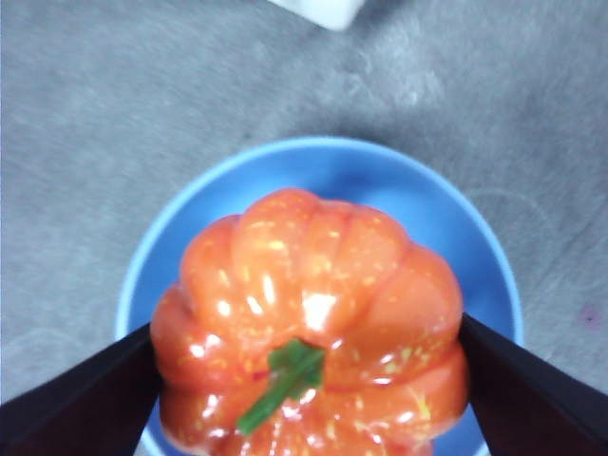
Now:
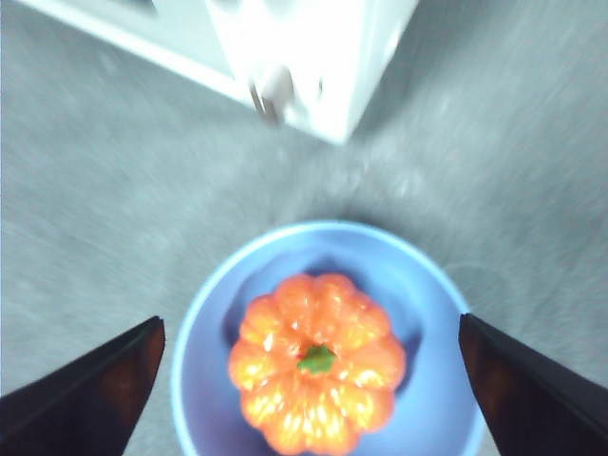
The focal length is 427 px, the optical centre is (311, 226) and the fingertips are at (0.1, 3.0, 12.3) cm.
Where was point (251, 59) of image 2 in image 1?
out of view
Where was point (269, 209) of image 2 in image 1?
[243, 120]
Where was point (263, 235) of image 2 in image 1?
[237, 154]
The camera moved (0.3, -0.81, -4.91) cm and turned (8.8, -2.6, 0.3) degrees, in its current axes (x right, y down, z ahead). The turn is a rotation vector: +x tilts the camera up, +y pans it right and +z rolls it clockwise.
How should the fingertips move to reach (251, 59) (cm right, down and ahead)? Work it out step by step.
Same point in image 1: out of view, so can't triangulate
Depth: about 18.1 cm
Right of the camera = (x - centre x) * depth / focal length = (251 - 311) * 18.1 / 427 = -2.5 cm
Down from the camera = (y - centre y) * depth / focal length = (59 - 226) * 18.1 / 427 = -7.1 cm
Offset = (right, down, depth) - fingertips = (-2.5, -7.1, 18.1) - (0.1, 3.0, 12.3) = (-2.6, -10.1, 5.8) cm
Between the fingers? no
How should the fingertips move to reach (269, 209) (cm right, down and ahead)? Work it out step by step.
Same point in image 1: (243, 120)
Lens distortion: small
With the camera's turn undone = (243, 120) rotated by (-8.8, 2.6, -0.3) degrees = (264, 188)
Parallax in y = 188 - 209 = -21 px
Pixels from centre = 188 - 226 = -38 px
Depth = (focal length * move down - pixels from centre * move ahead) / parallax = (427 * (-0.81) - (-38) * (-4.91)) / (-21) = (-345.87 - 186.58) / (-21) = -532.45 / (-21) = 25.4 cm
Right of the camera = (x - centre x) * depth / focal length = (269 - 311) * 25.4 / 427 = -2.5 cm
Down from the camera = (y - centre y) * depth / focal length = (209 - 226) * 25.4 / 427 = -1.0 cm
Offset = (right, down, depth) - fingertips = (-2.5, -1.0, 25.4) - (0.1, 3.0, 12.3) = (-2.6, -4.0, 13.1) cm
Between the fingers? no
